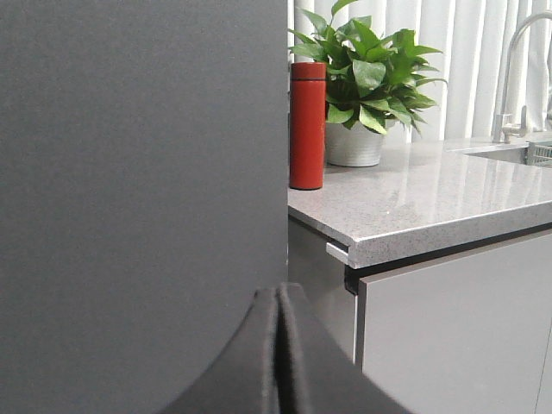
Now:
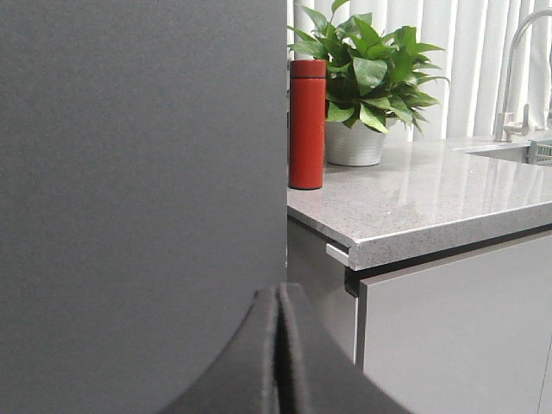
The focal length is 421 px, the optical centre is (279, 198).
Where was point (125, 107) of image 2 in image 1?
[132, 109]
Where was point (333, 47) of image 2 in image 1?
[333, 49]
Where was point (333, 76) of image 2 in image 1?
[333, 78]
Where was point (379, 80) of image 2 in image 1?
[378, 82]
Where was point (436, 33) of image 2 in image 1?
[435, 34]
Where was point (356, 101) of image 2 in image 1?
[355, 103]
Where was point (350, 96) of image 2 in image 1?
[349, 97]
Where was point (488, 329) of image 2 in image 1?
[486, 327]
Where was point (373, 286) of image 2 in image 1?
[373, 285]
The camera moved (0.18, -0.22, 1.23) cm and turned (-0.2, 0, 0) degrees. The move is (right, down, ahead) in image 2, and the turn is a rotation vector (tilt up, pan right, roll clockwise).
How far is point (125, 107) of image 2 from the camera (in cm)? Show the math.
Match in image 1: (132, 109)
Lens distortion: small
Without the rotation = (132, 109) rotated by (0.2, 0, 0) degrees = (132, 107)
Parallax in x = 132 - 125 = 7 px, too small to triangulate
Depth ≈ 34.4 cm
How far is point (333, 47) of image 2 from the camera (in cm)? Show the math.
Match in image 1: (333, 49)
Lens distortion: small
Without the rotation = (333, 49) rotated by (0.2, 0, 0) degrees = (333, 47)
Parallax in x = 333 - 333 = 0 px, too small to triangulate
Depth ≈ 97.4 cm
